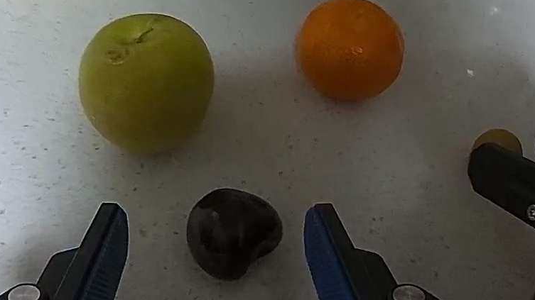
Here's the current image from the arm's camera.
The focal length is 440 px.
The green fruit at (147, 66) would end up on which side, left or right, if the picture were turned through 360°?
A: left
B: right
A: left

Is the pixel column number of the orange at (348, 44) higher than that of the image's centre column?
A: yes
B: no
A: yes

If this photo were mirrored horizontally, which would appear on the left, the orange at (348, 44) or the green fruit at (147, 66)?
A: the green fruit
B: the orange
B: the orange

